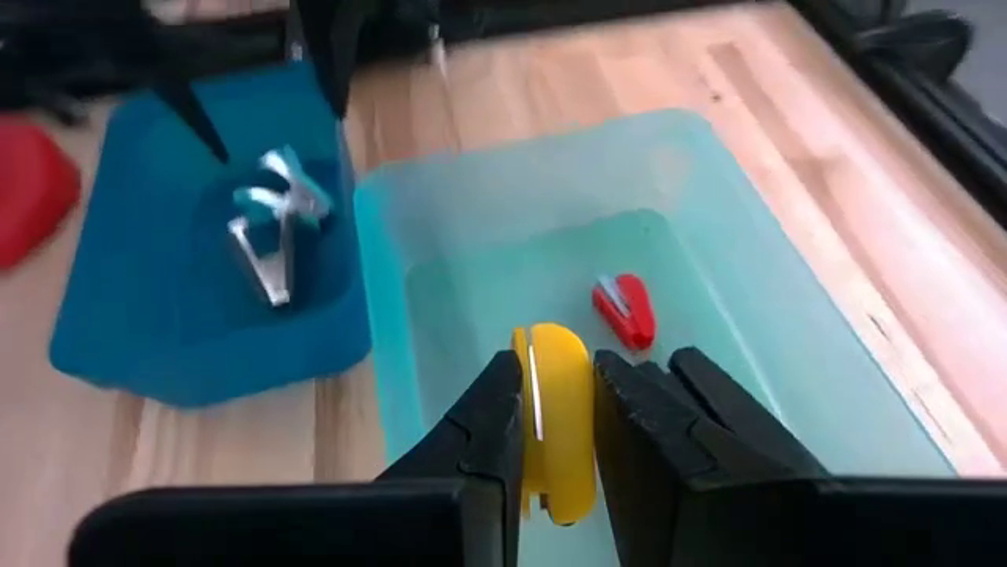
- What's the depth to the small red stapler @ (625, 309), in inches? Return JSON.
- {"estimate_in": 10.5}
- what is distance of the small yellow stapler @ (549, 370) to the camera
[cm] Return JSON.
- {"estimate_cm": 9.8}
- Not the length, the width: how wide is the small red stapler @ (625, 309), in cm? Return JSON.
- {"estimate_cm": 2.6}
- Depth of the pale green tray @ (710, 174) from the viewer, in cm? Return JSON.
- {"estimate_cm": 26.5}
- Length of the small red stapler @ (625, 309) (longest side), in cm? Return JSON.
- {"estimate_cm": 4.1}
